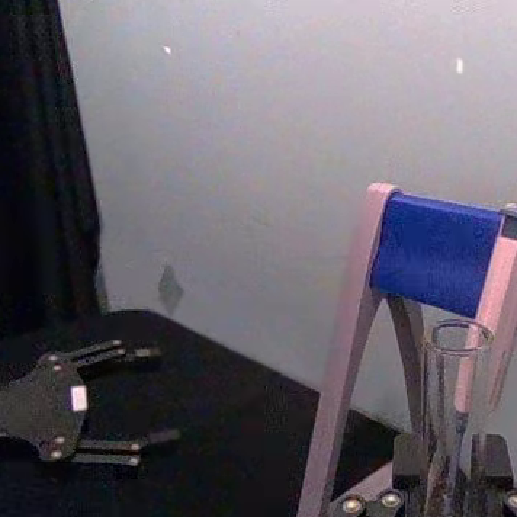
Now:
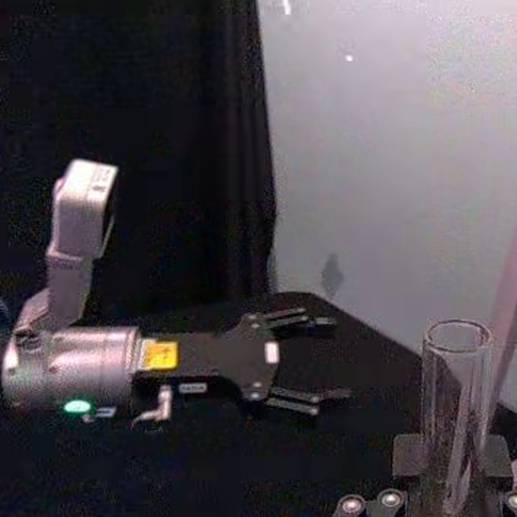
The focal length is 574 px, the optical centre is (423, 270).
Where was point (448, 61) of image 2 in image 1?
[275, 55]
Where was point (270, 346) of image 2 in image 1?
[77, 390]
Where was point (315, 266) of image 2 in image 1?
[150, 280]
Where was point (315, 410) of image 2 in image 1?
[136, 459]
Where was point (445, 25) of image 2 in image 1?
[268, 16]
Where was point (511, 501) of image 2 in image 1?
on the gripper
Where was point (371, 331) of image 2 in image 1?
[215, 349]
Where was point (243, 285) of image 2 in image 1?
[66, 306]
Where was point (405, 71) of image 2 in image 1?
[230, 66]
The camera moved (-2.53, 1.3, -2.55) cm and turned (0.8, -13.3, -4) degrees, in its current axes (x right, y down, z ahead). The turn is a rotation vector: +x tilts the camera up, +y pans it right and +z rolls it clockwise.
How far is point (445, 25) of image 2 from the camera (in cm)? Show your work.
Same point in image 1: (268, 16)
Lens distortion: small
Corrected for the turn = (268, 16) rotated by (-0.8, 13.3, 4) degrees = (422, 28)
Parallax in x = 422 - 445 = -23 px
Pixels from centre = 422 - 423 = -1 px
Depth = (focal length * move right - pixels from centre * move ahead) / parallax = (574 * (-2.53) - (-1) * (-2.55)) / (-23) = (-1452.22 - 2.55) / (-23) = -1454.77 / (-23) = 63.3 cm
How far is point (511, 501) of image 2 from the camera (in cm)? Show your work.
Same point in image 1: it moves with the camera, so can't triangulate
Depth by eye: about 13.6 cm
